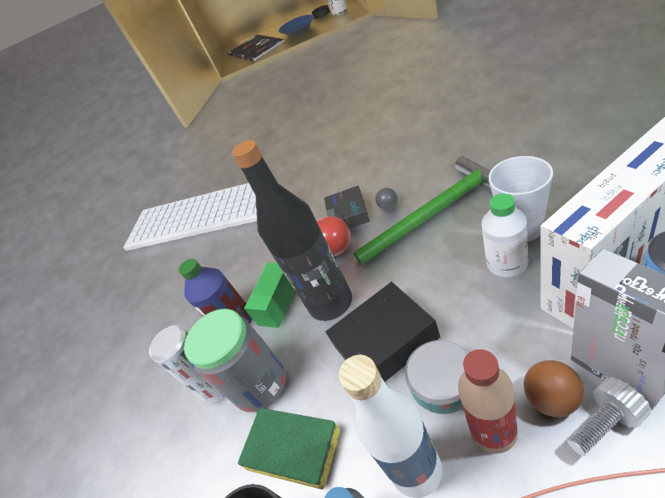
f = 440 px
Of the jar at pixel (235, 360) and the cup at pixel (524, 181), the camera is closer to the jar.
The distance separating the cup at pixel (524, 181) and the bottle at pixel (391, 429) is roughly 0.442m.
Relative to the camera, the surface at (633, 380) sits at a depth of 0.447m.
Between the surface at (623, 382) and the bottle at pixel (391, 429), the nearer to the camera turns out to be the bottle at pixel (391, 429).
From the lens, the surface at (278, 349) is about 0.671m away.
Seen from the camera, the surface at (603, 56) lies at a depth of 0.906m.
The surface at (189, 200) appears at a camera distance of 1.033m.
